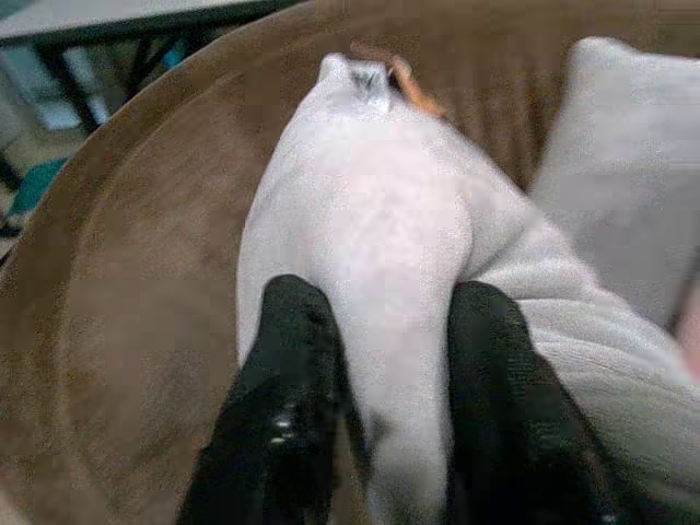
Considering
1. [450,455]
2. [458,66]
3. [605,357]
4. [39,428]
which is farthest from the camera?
[458,66]

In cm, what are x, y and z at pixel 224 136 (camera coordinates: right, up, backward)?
(-11.6, 10.9, -39.5)

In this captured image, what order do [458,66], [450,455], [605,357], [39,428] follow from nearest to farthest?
1. [450,455]
2. [605,357]
3. [39,428]
4. [458,66]

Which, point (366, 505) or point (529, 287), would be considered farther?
point (529, 287)

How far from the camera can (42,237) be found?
32.2cm

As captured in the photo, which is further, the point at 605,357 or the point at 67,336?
the point at 67,336

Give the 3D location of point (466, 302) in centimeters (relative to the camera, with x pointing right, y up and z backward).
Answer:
(1.9, -0.8, -7.5)

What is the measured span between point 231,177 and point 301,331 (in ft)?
1.16

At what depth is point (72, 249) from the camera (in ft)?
1.07

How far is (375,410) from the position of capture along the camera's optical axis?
6.9 cm

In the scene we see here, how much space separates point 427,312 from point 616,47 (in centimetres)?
42.7

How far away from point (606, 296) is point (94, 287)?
0.34 m

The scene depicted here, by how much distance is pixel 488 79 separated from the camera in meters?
0.44

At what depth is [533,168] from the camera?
442mm

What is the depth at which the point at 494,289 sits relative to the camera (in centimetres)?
7.7

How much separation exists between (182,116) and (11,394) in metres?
0.25

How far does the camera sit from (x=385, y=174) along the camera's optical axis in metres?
0.10

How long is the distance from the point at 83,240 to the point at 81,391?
0.363ft

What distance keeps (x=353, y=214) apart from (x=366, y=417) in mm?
40

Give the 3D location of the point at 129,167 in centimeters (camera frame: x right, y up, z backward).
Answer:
(-18.5, 7.4, -36.2)

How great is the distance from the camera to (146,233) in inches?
14.06

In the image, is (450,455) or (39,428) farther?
(39,428)

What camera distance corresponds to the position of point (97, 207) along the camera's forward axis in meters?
0.34
